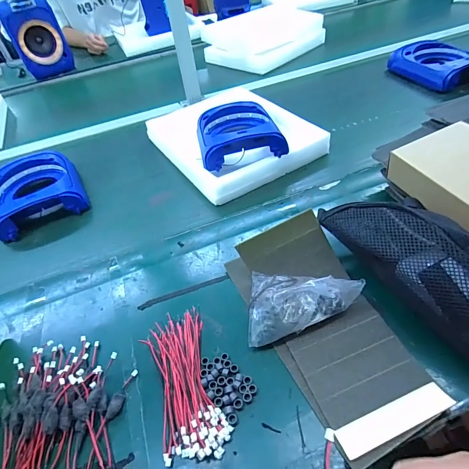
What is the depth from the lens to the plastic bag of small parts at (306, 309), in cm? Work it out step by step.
Edges: (251, 278), (365, 284)
True size parallel to the image plane ≈ 14.4 cm
Size in the image = √((365 − 251)² + (284 − 278)²) = 114 px
Focal length ≈ 330 px
Depth = focal length × true size ÷ size in the image = 330 × 14.4 ÷ 114 = 41.7 cm
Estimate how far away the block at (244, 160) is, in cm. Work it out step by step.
Edges: (145, 123), (329, 150)
True size parallel to the image plane ≈ 43.4 cm
Size in the image = √((329 − 145)² + (150 − 123)²) = 186 px
Depth = focal length × true size ÷ size in the image = 330 × 43.4 ÷ 186 = 77.0 cm
